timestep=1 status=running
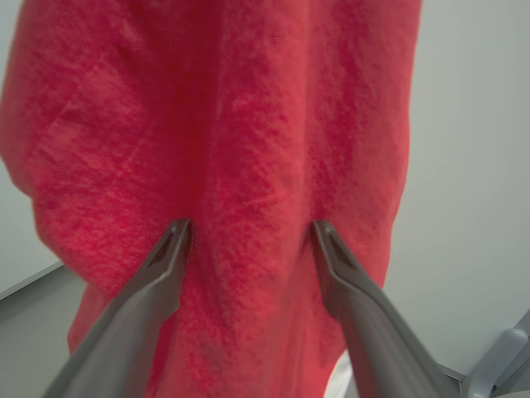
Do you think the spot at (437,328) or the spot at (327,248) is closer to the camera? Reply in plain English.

The nearer one is the spot at (327,248).

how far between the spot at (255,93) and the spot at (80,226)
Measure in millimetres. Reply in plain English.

Roughly 75 mm in a straight line.

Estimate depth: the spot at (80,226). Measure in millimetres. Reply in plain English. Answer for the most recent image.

Looks like 101 mm.

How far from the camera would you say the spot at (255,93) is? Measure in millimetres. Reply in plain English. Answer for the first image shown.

Its depth is about 91 mm.

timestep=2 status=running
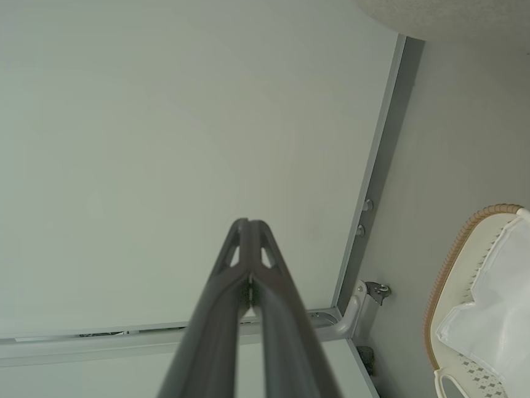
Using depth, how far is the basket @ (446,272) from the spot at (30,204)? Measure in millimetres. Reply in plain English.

It comes to 825 mm.

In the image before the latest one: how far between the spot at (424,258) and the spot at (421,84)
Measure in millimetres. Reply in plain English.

About 327 mm apart.

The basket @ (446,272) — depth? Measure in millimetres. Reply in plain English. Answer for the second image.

Its depth is about 438 mm.

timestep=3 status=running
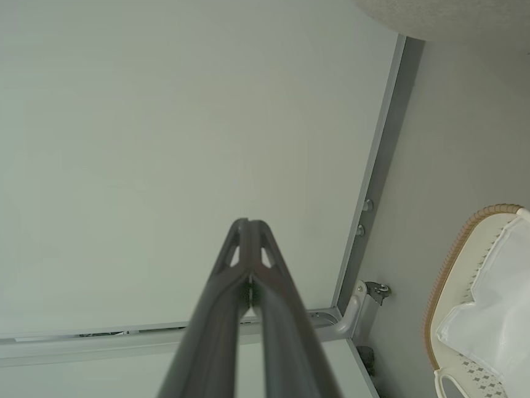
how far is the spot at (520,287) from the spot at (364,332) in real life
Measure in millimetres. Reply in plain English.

Approximately 640 mm.

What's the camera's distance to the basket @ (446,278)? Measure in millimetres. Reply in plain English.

Depth: 439 mm.

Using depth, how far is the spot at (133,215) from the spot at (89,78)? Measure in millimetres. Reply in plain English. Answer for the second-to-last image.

I'd say 310 mm.

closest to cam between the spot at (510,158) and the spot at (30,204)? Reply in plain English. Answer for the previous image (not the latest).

It looks like the spot at (510,158) is nearer.

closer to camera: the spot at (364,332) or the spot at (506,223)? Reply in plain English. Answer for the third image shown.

The spot at (506,223) is nearer the lens.

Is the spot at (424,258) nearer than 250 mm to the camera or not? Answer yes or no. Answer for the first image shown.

no

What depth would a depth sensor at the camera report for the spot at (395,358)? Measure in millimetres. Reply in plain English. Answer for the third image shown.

I'd say 830 mm.

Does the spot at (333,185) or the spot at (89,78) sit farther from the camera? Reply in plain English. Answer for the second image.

The spot at (333,185) is the farther one.

